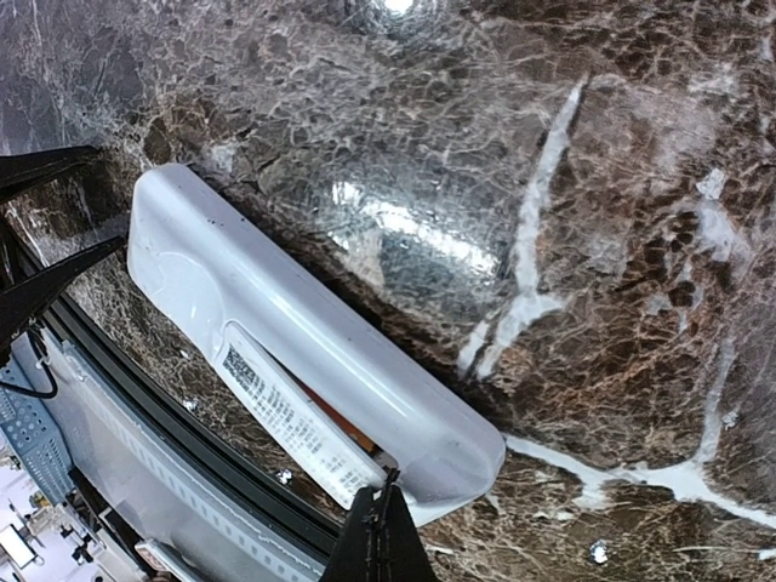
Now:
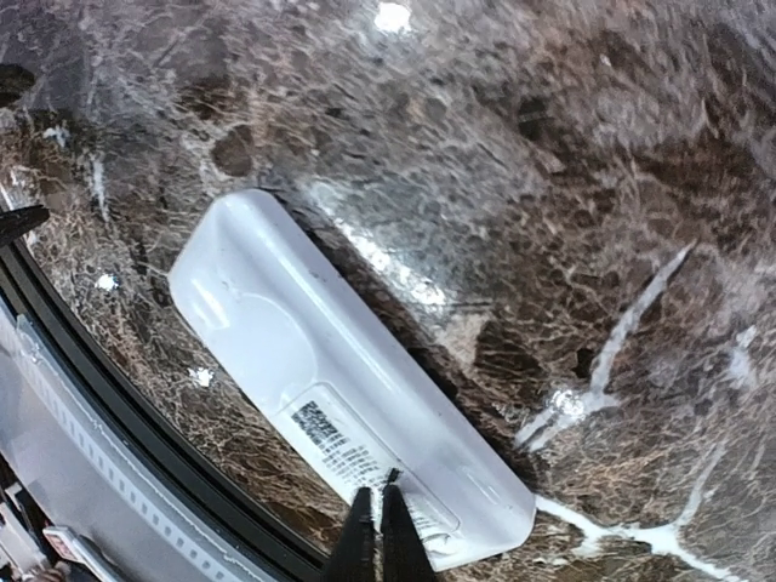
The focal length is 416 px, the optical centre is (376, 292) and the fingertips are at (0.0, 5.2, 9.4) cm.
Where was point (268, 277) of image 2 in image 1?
[175, 233]
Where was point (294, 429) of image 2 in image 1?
[230, 379]
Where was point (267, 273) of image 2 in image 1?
[174, 230]
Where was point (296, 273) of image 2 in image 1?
[195, 223]
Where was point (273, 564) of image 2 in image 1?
[300, 538]
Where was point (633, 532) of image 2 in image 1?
[642, 475]
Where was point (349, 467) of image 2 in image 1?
[276, 414]
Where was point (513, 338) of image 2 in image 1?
[413, 247]
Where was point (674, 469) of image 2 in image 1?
[670, 386]
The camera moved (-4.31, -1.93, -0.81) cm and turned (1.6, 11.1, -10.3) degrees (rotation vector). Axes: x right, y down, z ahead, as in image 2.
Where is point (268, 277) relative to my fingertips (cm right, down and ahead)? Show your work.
Match in image 1: (175, 233)
Lens distortion: too large to triangulate
Depth by eye: about 10.0 cm
Right of the camera = (x - centre x) * depth / focal length = (268 - 376) * 10.0 / 416 = -2.6 cm
Down from the camera = (y - centre y) * depth / focal length = (277 - 292) * 10.0 / 416 = -0.4 cm
From the fingertips = (right, down, depth) - fingertips = (-2.6, -0.4, 10.0) - (0.0, 5.2, 9.4) = (-2.6, -5.6, 0.6) cm
Between the fingers? no
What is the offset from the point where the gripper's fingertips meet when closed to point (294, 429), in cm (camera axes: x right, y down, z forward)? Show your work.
Match in image 1: (230, 379)
Lens distortion: small
With the camera's turn undone = (230, 379) rotated by (-1.6, -11.1, 10.3) degrees = (114, 362)
Disparity in x = 114 - 294 = -180 px
Pixels from centre = 114 - 376 = -262 px
Depth = (focal length * move right - pixels from centre * move ahead) / disparity = (416 * (-4.31) - (-262) * (-0.81)) / (-180) = (-1792.96 - 212.22) / (-180) = -2005.18 / (-180) = 11.1 cm
Right of the camera: about -2.3 cm
Down from the camera: about 3.9 cm
From the fingertips = (right, down, depth) - fingertips = (-2.3, 3.9, 11.1) - (0.0, 5.2, 9.4) = (-2.3, -1.3, 1.7) cm
Between the fingers? no
